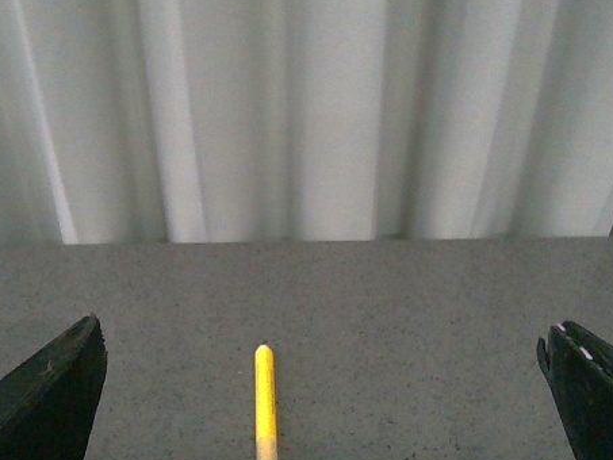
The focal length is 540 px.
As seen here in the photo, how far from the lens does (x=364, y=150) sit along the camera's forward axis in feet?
1.988

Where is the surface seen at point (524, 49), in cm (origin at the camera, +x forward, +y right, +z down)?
(57.1, 22.7, -18.9)

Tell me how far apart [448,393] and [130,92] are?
1.472ft

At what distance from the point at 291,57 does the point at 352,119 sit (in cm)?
9.4

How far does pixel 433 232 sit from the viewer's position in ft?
2.242

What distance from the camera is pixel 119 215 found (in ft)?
2.152

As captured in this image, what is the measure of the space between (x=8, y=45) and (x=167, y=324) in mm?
331

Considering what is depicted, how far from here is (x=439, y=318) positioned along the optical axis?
1.752ft

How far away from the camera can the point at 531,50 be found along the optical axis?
1.912ft

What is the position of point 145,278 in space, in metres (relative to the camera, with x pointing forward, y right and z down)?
(0.577, -0.175, 0.052)

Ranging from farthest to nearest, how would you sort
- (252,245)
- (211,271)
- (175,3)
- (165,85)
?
(252,245) > (211,271) > (165,85) > (175,3)

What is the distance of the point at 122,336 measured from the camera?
1.635 ft

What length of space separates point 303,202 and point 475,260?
0.209 meters

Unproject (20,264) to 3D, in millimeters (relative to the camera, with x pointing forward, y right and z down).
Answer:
(592, -325, 40)

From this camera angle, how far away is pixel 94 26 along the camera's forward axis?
53.3 cm

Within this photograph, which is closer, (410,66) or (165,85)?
(165,85)

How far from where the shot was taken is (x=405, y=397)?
1.464ft

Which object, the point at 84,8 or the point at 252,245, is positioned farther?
the point at 252,245

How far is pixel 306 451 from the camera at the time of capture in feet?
1.306

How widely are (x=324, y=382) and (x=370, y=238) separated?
0.255m

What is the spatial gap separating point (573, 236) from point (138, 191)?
54.5cm

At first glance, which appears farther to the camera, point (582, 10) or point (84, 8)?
point (582, 10)

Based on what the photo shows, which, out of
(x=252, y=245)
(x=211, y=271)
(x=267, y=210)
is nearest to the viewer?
(x=211, y=271)
